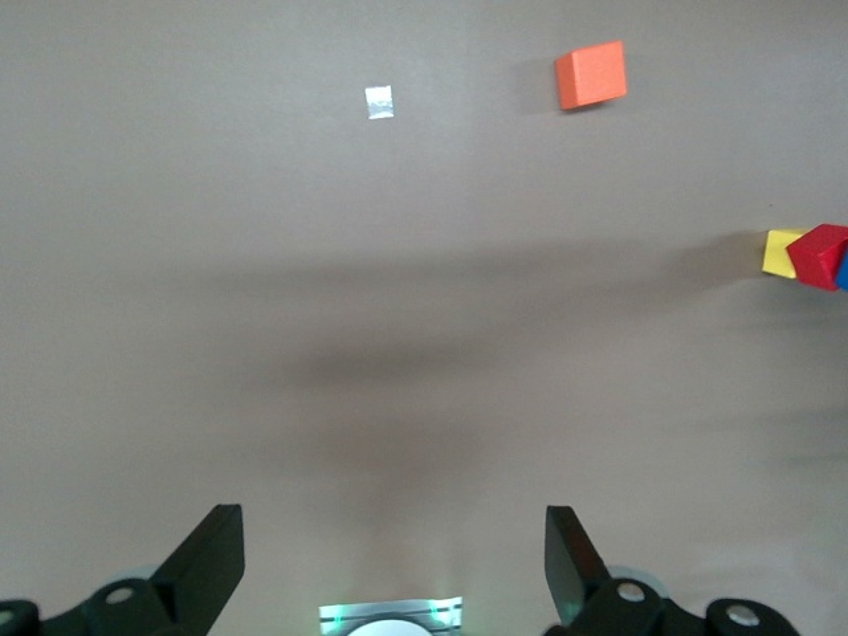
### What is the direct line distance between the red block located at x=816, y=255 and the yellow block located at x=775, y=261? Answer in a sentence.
The 3D distance between the red block located at x=816, y=255 and the yellow block located at x=775, y=261 comes to 74 mm.

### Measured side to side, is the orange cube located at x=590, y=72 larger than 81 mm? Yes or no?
No.

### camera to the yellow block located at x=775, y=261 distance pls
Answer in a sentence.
Looking through the camera, the yellow block located at x=775, y=261 is about 597 mm away.

